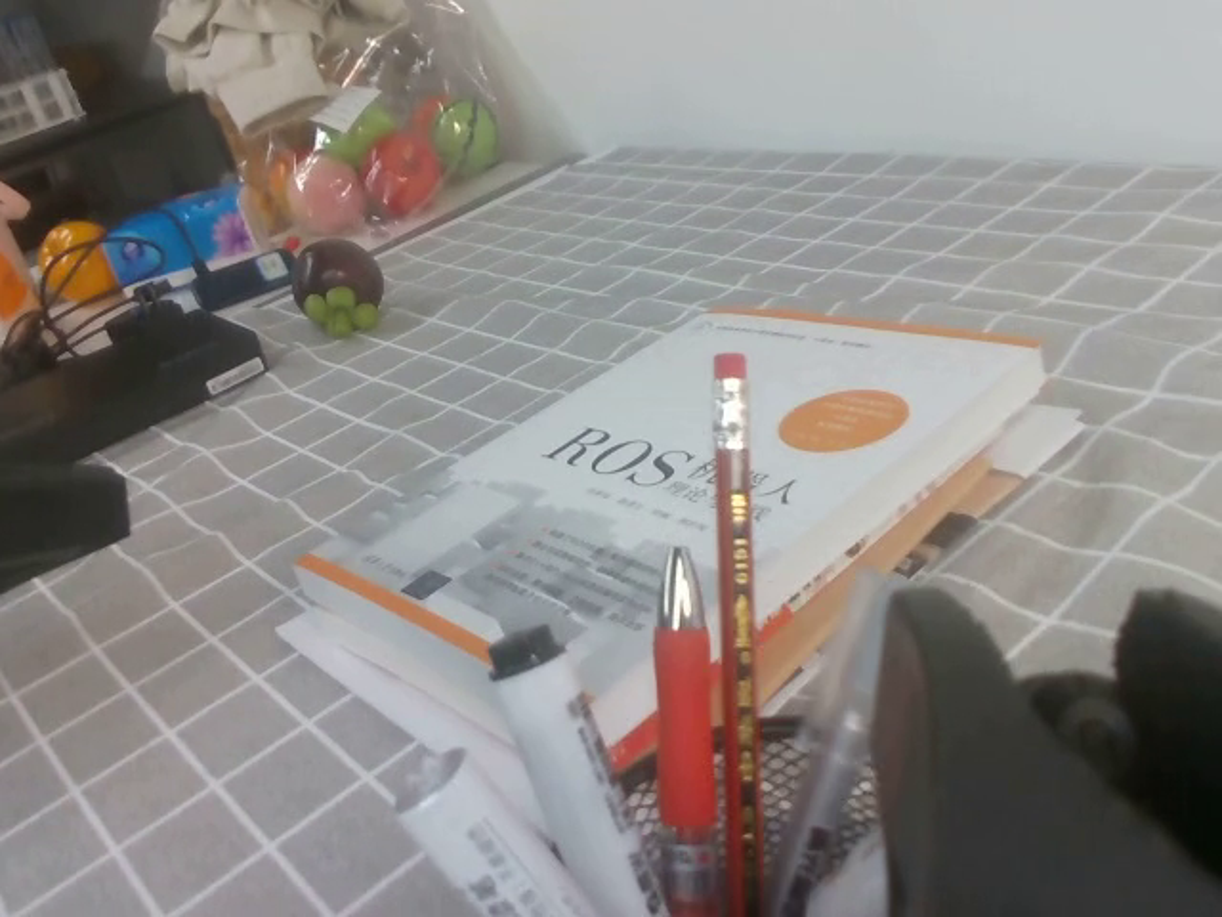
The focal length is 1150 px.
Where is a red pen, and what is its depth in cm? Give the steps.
Position in the image: (680, 639)
Edges: (658, 733), (710, 731)
Size in the image = sqrt((710 - 658)^2 + (733 - 731)^2) = 52 px
Physical size ≈ 1.1 cm
Distance = focal length * physical size / size in the image = 1150 * 1.1 / 52 = 24.3 cm
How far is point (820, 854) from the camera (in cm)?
22.1
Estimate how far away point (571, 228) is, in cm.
92.9
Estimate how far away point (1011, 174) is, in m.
0.79
